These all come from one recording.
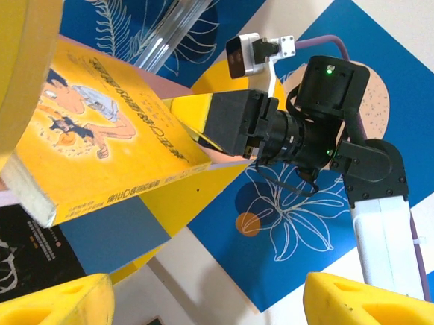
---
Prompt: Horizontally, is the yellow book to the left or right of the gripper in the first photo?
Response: left

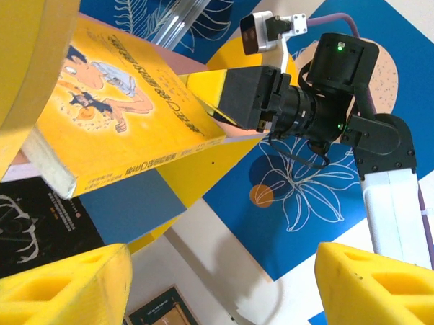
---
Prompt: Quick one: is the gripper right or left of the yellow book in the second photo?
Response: right

